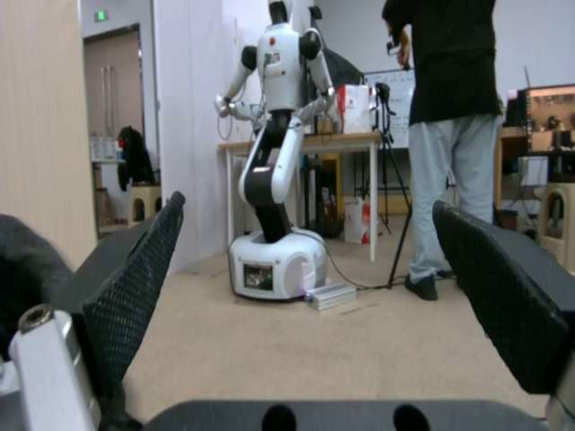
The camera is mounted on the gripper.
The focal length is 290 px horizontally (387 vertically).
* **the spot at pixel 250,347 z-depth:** 3.6 feet
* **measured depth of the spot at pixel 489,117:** 4.3 feet
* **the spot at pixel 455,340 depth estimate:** 3.5 feet
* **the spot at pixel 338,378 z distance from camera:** 3.0 feet
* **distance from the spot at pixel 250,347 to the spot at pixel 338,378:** 1.2 feet
